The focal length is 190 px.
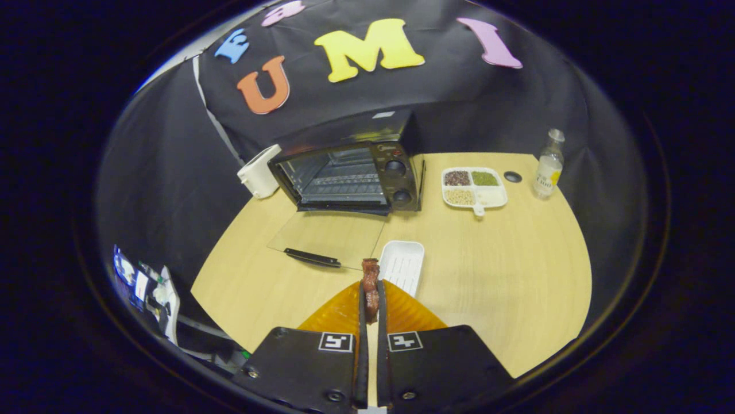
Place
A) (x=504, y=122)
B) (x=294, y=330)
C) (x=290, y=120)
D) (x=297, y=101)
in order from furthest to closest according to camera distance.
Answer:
(x=290, y=120), (x=297, y=101), (x=504, y=122), (x=294, y=330)

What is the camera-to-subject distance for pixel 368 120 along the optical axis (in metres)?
0.418

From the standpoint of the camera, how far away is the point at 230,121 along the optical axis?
2.202ft

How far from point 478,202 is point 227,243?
2.698 feet

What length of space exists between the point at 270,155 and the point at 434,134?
2.168ft

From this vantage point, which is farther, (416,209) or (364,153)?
(364,153)

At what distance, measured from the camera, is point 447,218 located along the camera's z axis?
382 mm

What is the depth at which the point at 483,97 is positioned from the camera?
0.429 meters

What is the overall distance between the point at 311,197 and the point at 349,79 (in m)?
0.514

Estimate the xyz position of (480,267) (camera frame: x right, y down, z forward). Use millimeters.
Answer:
(197, 119, 282)

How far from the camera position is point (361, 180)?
49.6 cm

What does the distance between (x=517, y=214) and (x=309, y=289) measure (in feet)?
1.635

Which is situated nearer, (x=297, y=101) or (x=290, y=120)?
(x=297, y=101)

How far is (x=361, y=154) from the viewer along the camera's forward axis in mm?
575

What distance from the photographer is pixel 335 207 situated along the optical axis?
46.8 centimetres

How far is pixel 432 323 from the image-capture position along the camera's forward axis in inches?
3.08

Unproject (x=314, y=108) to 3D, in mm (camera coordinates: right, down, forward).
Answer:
(-237, -472, 616)
